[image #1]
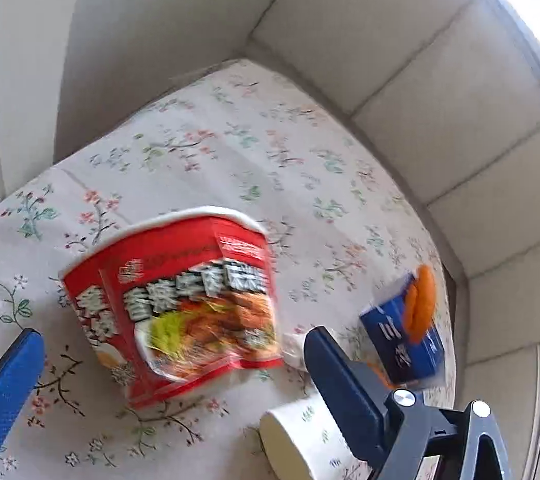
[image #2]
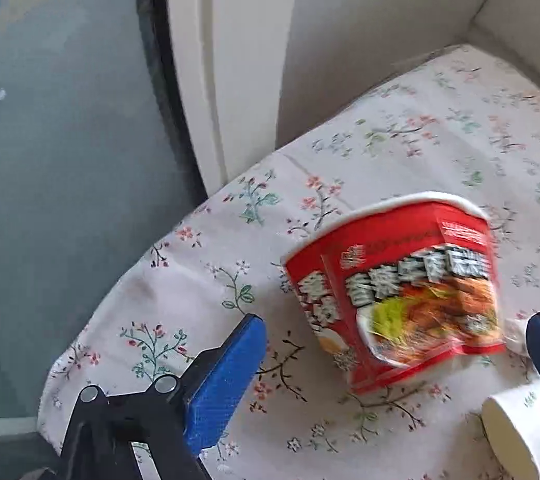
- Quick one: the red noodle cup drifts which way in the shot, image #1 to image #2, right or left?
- right
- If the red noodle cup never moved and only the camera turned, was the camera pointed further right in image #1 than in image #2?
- yes
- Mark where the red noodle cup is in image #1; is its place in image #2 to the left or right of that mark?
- right
